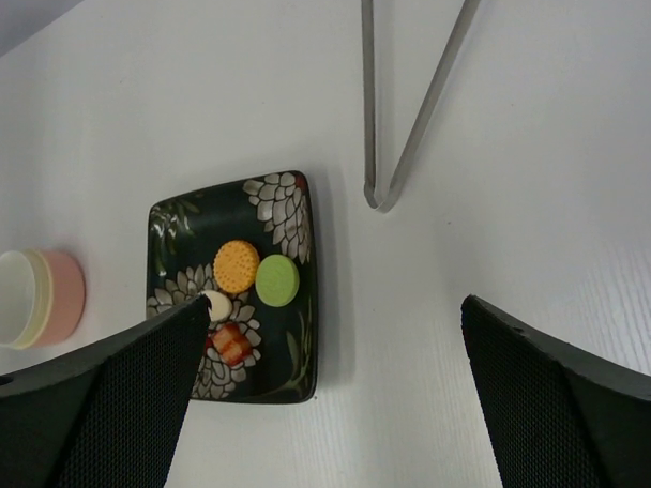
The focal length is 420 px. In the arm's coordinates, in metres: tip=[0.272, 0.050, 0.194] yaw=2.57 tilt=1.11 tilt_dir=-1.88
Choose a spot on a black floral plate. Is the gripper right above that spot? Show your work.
Black floral plate: pixel (265, 211)
Going straight down, the gripper lands at: (445, 310)
Gap right in the picture ≈ -0.155 m
Gap up in the picture ≈ 0.087 m
Picture right, in the arm's axes = (cos(yaw), sin(yaw)) = (cos(2.57), sin(2.57)) = (-0.841, 0.541)
Picture up, in the arm's axes = (-sin(yaw), cos(yaw)) = (-0.541, -0.841)
Move = gap right × picture right + gap up × picture up = -0.155 × (-0.841, 0.541) + 0.087 × (-0.541, -0.841) = (0.083, -0.157) m
Goal = tip + move = (0.272, 0.050) + (0.083, -0.157) = (0.355, -0.107) m
Distance to move = √(0.083² + (-0.157)²) = 0.178 m
Lined up (within 0.02 m)? 0.178 ≥ 0.02, so no
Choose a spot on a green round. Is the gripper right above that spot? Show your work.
Green round: pixel (276, 283)
Going straight down, the gripper lands at: (445, 310)
Gap right in the picture ≈ -0.138 m
Gap up in the picture ≈ 0.022 m
Picture right, in the arm's axes = (cos(yaw), sin(yaw)) = (cos(2.57), sin(2.57)) = (-0.841, 0.541)
Picture up, in the arm's axes = (-sin(yaw), cos(yaw)) = (-0.541, -0.841)
Move = gap right × picture right + gap up × picture up = -0.138 × (-0.841, 0.541) + 0.022 × (-0.541, -0.841) = (0.104, -0.093) m
Goal = tip + move = (0.272, 0.050) + (0.104, -0.093) = (0.376, -0.043) m
Distance to move = √(0.104² + (-0.093)²) = 0.140 m
Lined up (within 0.02 m)? 0.140 ≥ 0.02, so no
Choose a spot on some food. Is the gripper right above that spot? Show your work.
Food: pixel (237, 261)
Going straight down, the gripper lands at: (445, 310)
Gap right in the picture ≈ -0.180 m
Gap up in the picture ≈ 0.042 m
Picture right, in the arm's axes = (cos(yaw), sin(yaw)) = (cos(2.57), sin(2.57)) = (-0.841, 0.541)
Picture up, in the arm's axes = (-sin(yaw), cos(yaw)) = (-0.541, -0.841)
Move = gap right × picture right + gap up × picture up = -0.180 × (-0.841, 0.541) + 0.042 × (-0.541, -0.841) = (0.129, -0.133) m
Goal = tip + move = (0.272, 0.050) + (0.129, -0.133) = (0.401, -0.083) m
Distance to move = √(0.129² + (-0.133)²) = 0.185 m
Lined up (within 0.02 m)? 0.185 ≥ 0.02, so no
